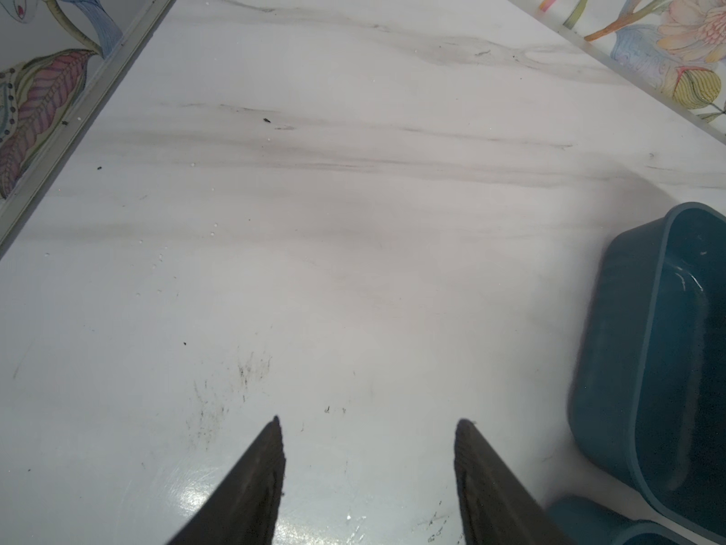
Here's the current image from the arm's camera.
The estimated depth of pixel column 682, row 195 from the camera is 13.9 inches.
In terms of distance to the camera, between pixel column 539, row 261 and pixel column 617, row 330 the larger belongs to pixel column 539, row 261.
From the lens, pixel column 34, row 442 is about 7.9 inches away.
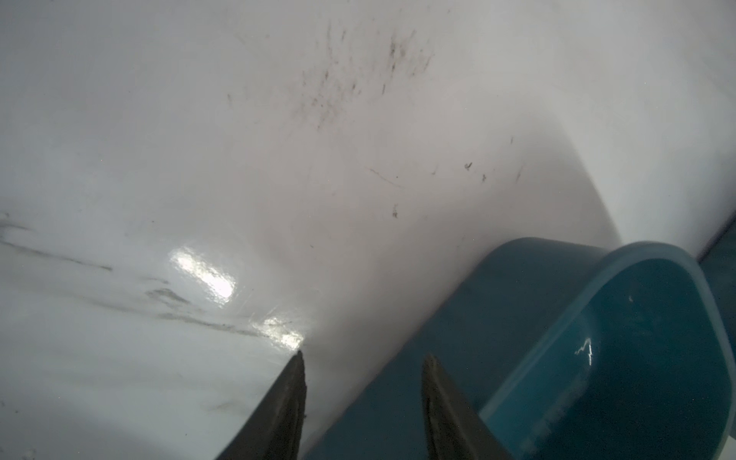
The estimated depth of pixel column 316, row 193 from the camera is 5.0 inches.
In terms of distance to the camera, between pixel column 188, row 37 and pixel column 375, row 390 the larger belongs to pixel column 375, row 390.
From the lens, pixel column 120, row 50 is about 3.9 inches away.
